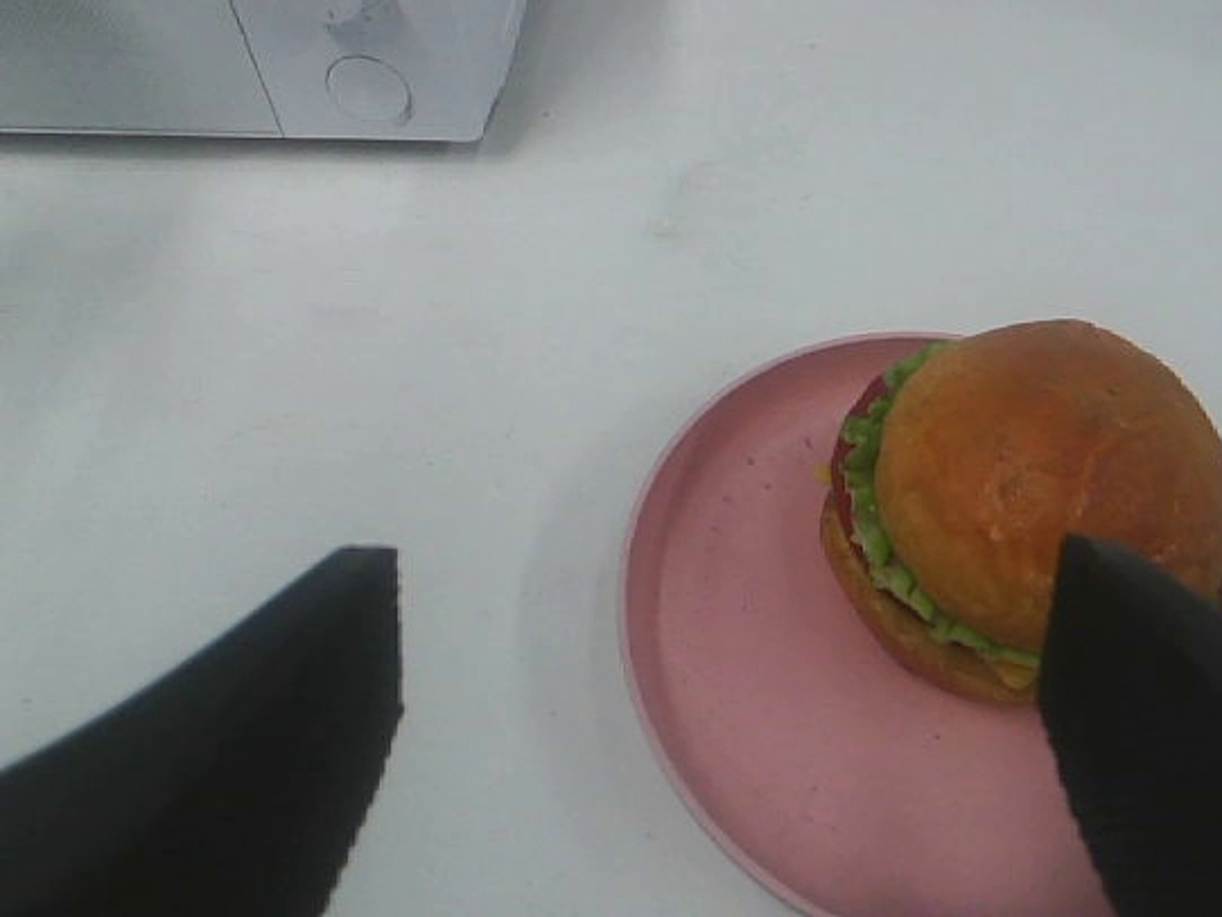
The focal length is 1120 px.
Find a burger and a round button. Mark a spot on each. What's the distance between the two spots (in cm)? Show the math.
Burger: pixel (1006, 441), depth ≈ 30.6 cm
Round button: pixel (369, 91), depth ≈ 49.7 cm
Offset in the image plane ≈ 26.9 cm
Depth offset = 49.7 − 30.6 = 19.1 cm
Total distance = √(offset in the image plane² + depth offset²) = √(26.9² + 19.1²) = 33.0 cm
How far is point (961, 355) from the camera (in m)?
0.34
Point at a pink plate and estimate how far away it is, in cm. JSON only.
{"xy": [866, 791], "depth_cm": 34.5}
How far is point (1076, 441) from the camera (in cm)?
30.0
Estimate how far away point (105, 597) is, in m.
0.39
